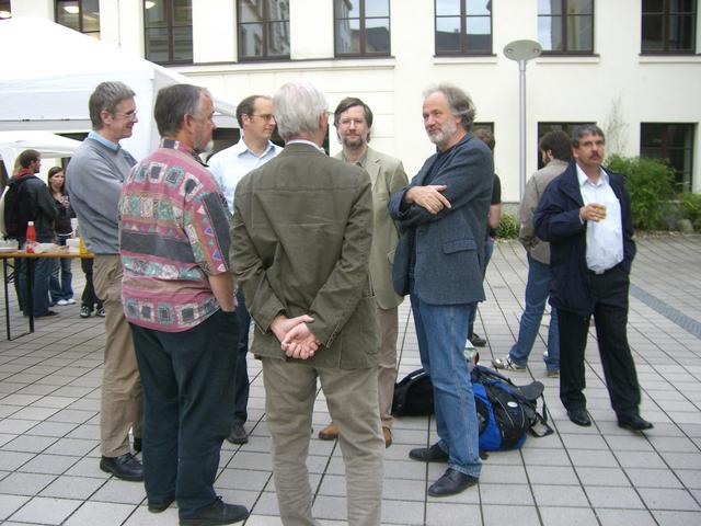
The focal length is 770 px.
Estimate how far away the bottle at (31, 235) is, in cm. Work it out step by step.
Edges: (31, 221), (30, 252)
Actual size ≈ 27.0 cm
Size in pixels = √((31 - 30)² + (252 - 221)²) = 31 px
Depth = focal length × actual size / size in pixels = 770 × 27.0 / 31 = 670.6 cm
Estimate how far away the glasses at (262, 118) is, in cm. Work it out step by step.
Edges: (251, 116), (275, 121)
Actual size ≈ 13.4 cm
Size in pixels = √((275 - 251)² + (121 - 116)²) = 25 px
Depth = focal length × actual size / size in pixels = 770 × 13.4 / 25 = 412.7 cm
